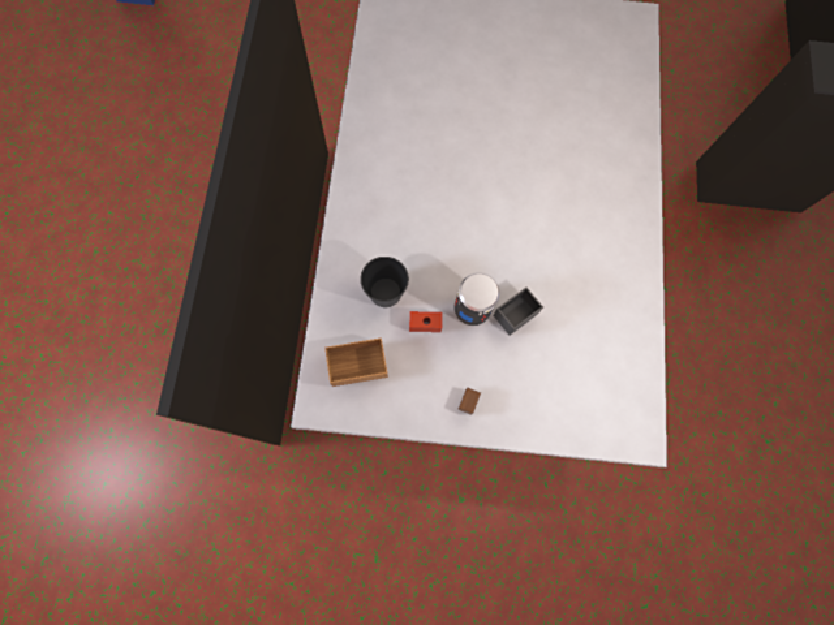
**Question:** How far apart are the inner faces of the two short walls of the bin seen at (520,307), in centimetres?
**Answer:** 6.8cm.

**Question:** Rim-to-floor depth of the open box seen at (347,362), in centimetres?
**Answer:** 4.3cm.

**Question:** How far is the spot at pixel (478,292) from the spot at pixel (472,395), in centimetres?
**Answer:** 19.2cm.

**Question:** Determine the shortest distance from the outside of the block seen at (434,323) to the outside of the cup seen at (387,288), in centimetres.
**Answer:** 3.0cm.

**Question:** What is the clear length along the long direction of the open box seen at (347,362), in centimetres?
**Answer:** 10.2cm.

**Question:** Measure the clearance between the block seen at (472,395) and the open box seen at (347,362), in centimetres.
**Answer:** 14.6cm.

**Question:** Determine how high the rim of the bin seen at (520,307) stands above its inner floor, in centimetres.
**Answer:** 4.7cm.

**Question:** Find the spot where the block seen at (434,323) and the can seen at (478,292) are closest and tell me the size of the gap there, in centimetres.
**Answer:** 2.8cm.

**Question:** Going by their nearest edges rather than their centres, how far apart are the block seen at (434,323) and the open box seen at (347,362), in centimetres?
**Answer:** 5.7cm.

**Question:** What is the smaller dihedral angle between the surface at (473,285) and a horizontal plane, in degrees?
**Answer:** 0 degrees.

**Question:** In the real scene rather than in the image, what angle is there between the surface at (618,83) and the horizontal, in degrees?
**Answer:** 0 degrees.

